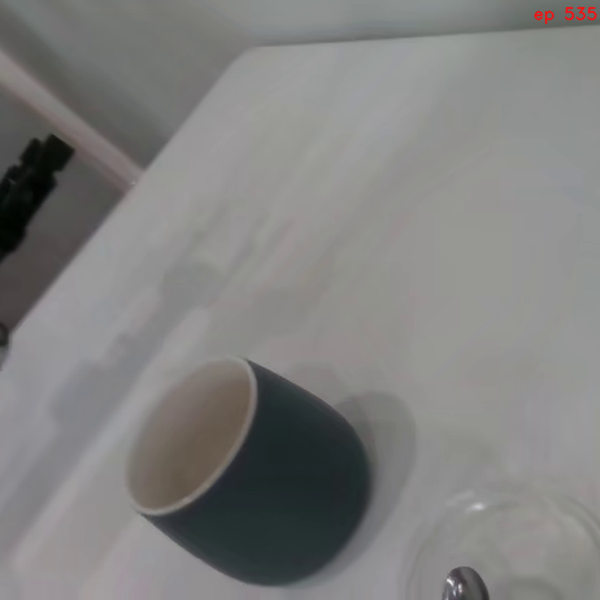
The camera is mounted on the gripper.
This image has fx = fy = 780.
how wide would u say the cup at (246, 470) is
10.8 cm.

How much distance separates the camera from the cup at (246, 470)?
31.5 cm.

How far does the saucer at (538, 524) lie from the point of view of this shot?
30.6 cm.

